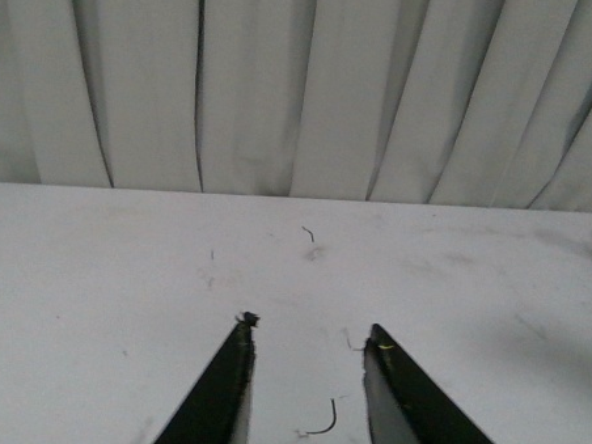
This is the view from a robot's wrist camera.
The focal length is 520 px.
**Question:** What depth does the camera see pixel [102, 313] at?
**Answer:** 50.4cm

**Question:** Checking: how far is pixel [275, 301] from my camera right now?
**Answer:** 54.4cm

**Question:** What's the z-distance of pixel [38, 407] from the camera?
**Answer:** 40.6cm

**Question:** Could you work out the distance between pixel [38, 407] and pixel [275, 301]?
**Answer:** 24.1cm

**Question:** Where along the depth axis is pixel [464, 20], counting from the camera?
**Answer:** 57.2cm

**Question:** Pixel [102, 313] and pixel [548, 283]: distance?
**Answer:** 49.1cm

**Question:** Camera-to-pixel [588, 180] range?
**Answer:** 71.6cm

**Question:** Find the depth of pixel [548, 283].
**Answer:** 61.7cm

